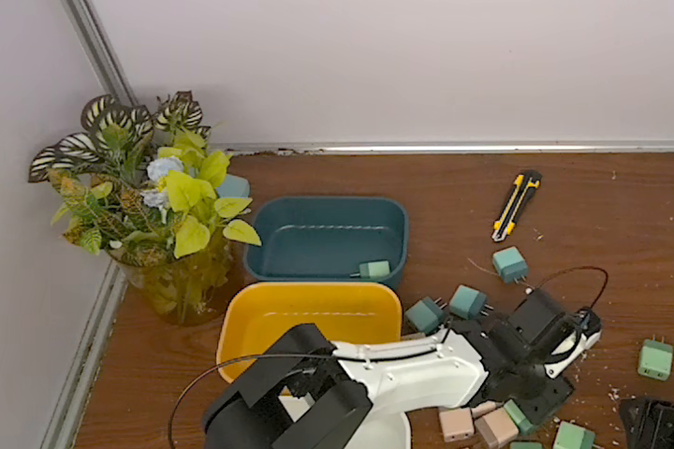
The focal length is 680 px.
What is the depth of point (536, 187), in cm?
116.6
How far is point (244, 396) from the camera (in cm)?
52.7
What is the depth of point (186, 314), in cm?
100.4
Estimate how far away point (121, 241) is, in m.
0.910
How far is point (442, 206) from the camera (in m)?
1.139
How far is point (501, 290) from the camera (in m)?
1.040
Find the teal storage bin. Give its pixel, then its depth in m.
(291, 238), 1.100 m
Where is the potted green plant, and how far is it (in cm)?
(142, 191), 87.0 cm
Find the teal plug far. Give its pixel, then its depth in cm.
(510, 264), 104.4 cm
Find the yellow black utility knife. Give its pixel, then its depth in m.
(525, 182), 1.159 m
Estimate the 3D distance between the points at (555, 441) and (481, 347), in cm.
26.2
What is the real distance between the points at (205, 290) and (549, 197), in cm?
58.0
